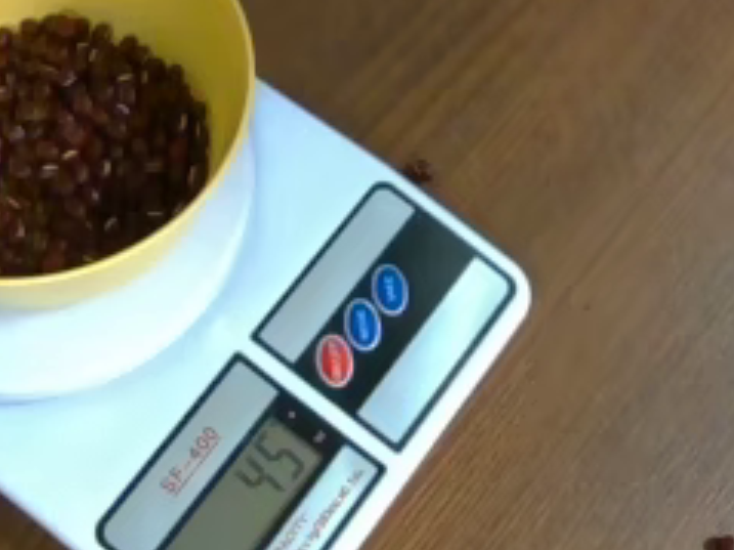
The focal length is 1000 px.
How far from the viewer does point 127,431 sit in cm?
27.9

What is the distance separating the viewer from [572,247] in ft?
1.137

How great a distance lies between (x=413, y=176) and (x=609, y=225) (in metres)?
0.069

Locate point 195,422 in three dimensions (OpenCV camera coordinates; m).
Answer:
(-0.050, 0.043, 0.283)

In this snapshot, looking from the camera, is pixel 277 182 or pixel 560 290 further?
pixel 560 290

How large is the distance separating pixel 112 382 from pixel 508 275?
0.127 meters

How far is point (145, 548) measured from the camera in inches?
10.59

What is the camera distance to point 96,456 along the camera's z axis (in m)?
0.275

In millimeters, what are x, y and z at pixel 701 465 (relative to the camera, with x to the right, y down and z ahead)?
(104, 60, 322)

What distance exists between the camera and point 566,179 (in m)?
0.357

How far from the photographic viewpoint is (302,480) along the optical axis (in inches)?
11.25

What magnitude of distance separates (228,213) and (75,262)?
0.160 ft

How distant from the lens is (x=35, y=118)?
28.2 cm

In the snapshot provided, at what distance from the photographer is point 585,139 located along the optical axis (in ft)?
1.194

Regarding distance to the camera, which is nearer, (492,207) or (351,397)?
(351,397)

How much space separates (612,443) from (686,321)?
5.1cm

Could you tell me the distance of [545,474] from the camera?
1.031 ft

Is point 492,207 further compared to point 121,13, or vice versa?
point 492,207

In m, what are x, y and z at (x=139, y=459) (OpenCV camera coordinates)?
(-0.065, 0.053, 0.277)

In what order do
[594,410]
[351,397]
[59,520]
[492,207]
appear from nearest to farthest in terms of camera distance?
[59,520]
[351,397]
[594,410]
[492,207]

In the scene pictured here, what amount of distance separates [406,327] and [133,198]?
9.1cm

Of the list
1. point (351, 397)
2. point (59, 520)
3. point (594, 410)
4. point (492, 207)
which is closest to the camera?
point (59, 520)

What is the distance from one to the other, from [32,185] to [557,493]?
0.599 ft
